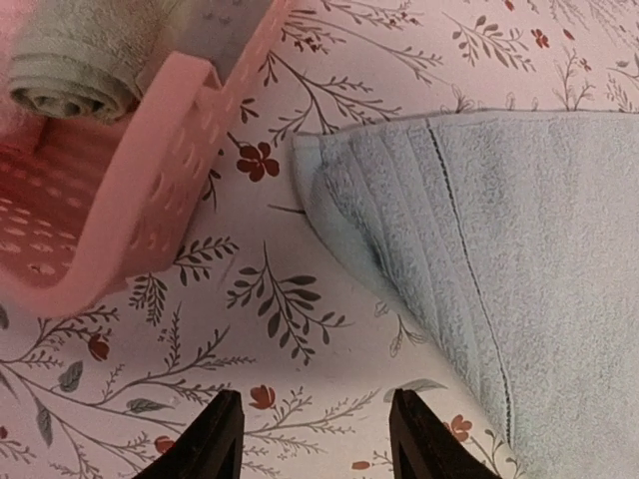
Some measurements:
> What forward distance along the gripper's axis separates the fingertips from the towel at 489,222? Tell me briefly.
79 mm more.
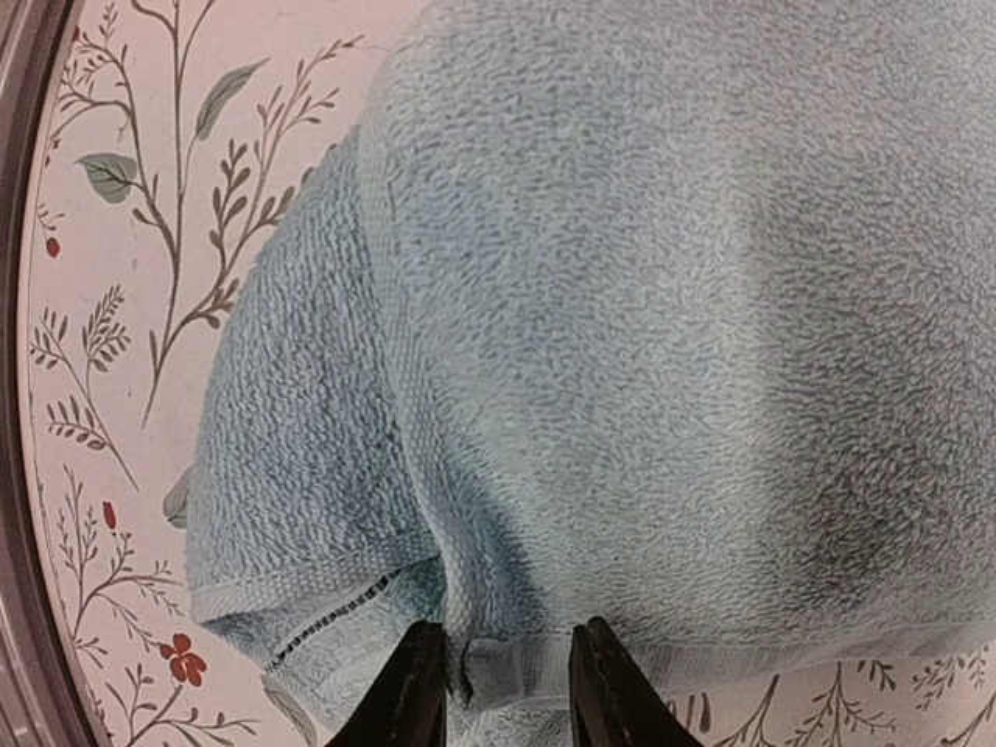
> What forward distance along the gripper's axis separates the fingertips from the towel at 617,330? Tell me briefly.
22 mm more.
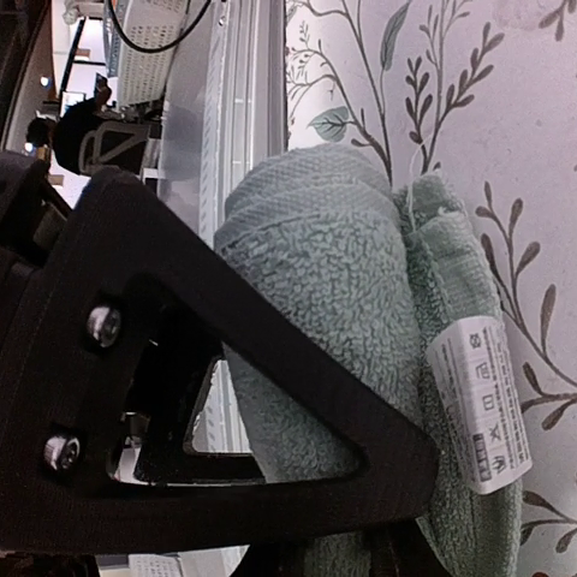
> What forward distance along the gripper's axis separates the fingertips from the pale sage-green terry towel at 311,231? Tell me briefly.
13 mm more.
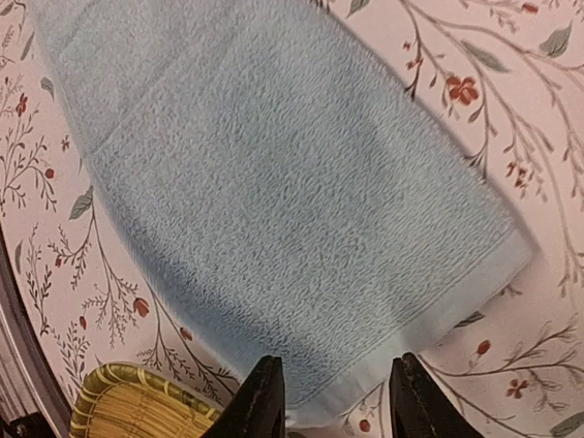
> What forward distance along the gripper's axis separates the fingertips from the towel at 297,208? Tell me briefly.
82 mm more.
